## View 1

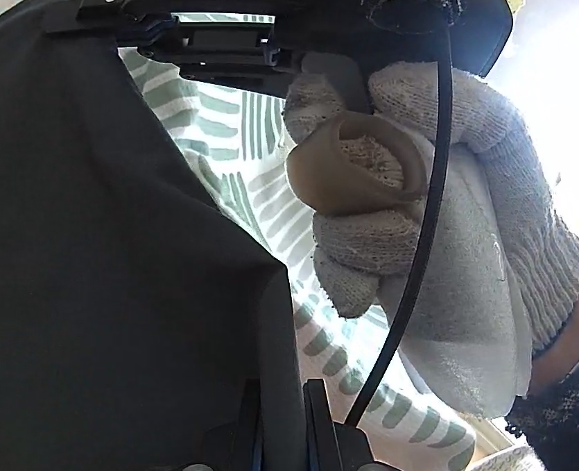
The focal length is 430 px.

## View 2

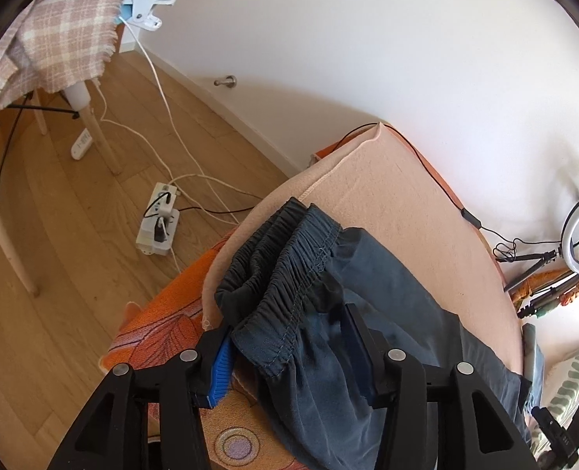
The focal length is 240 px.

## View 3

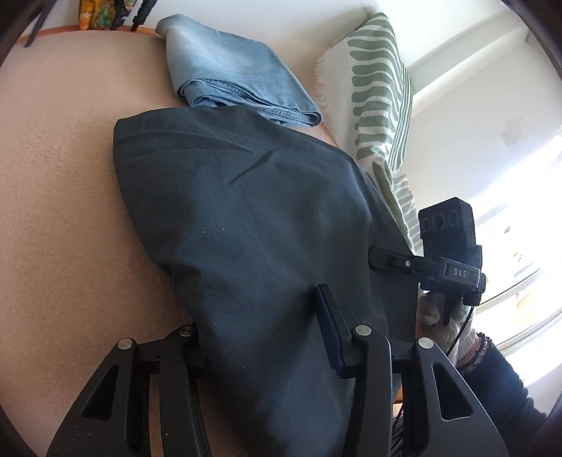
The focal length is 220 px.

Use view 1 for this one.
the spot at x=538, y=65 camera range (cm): 126.4
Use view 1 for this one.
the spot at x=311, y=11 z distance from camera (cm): 13.3
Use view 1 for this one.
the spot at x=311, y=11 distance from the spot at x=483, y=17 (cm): 6.0
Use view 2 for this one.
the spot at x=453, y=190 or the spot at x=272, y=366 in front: spot at x=272, y=366
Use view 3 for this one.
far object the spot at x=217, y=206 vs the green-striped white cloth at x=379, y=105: green-striped white cloth at x=379, y=105
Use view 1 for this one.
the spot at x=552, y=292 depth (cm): 14.5
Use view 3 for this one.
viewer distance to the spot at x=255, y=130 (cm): 16.4
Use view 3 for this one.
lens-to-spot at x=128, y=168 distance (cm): 10.2
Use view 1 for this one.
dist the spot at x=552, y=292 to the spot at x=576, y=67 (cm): 158.0
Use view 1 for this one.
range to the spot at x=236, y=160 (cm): 87.5
